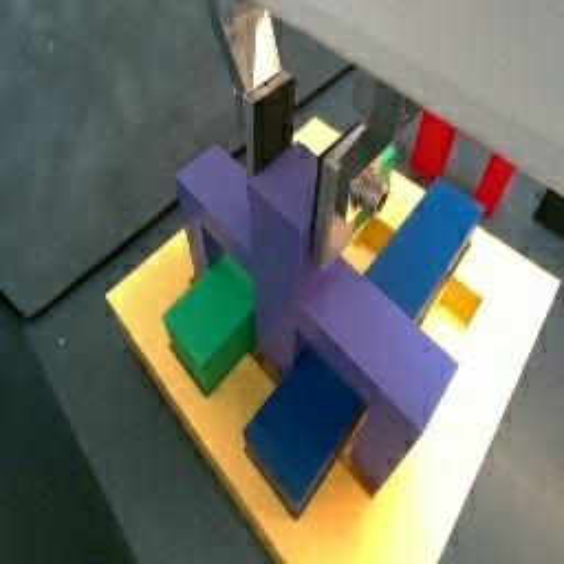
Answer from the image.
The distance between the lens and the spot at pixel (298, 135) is 12.9 inches.
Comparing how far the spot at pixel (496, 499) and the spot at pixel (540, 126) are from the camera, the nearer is the spot at pixel (540, 126).
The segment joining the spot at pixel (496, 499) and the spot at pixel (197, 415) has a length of 7.9 inches.
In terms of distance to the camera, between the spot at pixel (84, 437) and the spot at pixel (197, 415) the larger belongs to the spot at pixel (84, 437).
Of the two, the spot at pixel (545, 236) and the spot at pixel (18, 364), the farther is the spot at pixel (545, 236).
